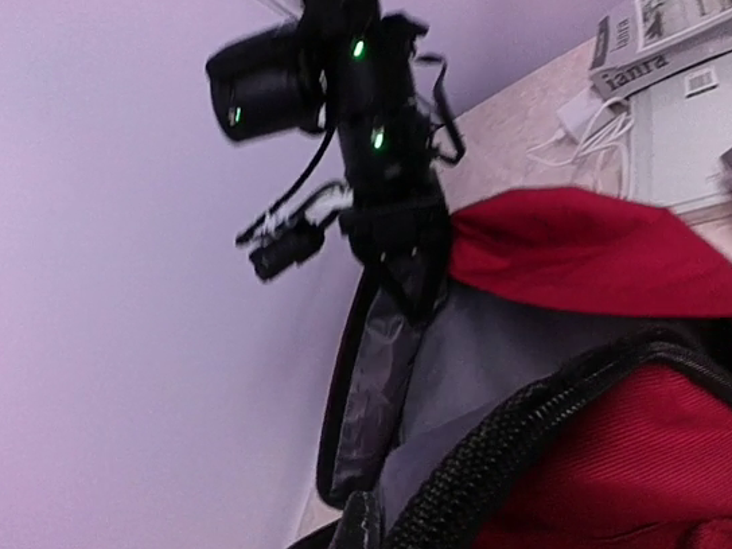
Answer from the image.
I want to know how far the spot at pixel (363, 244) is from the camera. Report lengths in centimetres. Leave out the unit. 29.9
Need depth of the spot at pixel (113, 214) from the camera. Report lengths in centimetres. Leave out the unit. 51.4
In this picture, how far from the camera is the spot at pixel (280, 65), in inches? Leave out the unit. 10.5
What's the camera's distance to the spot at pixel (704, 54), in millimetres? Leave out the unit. 326
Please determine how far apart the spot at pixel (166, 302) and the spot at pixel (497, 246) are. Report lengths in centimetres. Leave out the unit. 39.8
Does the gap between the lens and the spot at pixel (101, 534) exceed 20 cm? yes
